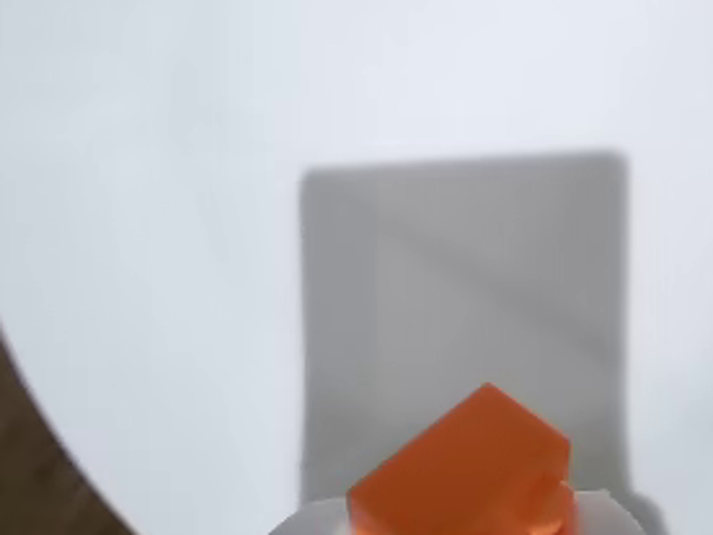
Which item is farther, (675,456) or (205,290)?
(205,290)

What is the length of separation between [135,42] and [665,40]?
0.10 metres

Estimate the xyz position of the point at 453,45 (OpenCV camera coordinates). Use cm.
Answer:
(1.7, -3.8, 15.1)

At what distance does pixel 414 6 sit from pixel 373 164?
0.095 feet

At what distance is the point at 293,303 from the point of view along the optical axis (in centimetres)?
17.3

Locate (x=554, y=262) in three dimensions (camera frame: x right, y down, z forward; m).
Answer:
(0.033, -0.001, 0.147)

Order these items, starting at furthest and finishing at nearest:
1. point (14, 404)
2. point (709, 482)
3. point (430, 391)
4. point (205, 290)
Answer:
point (14, 404) > point (205, 290) > point (430, 391) > point (709, 482)

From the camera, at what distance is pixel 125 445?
181mm

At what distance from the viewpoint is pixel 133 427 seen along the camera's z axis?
0.18m

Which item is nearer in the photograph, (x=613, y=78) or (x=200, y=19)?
(x=613, y=78)

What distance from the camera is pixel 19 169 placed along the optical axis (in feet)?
0.62

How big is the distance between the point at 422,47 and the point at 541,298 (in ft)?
0.16

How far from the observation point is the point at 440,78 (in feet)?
0.50

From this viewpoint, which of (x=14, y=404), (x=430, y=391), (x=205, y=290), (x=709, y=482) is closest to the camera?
(x=709, y=482)

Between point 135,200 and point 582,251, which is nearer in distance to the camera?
point 582,251

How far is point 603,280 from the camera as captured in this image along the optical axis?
0.469 feet

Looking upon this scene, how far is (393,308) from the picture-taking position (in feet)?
0.54

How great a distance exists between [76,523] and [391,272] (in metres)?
0.10

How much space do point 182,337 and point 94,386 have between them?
2.0 cm

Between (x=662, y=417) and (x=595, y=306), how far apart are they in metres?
0.02

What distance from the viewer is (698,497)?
0.428 feet

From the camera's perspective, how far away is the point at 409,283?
16.1 cm

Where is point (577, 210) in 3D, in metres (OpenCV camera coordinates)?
(0.036, -0.009, 0.144)
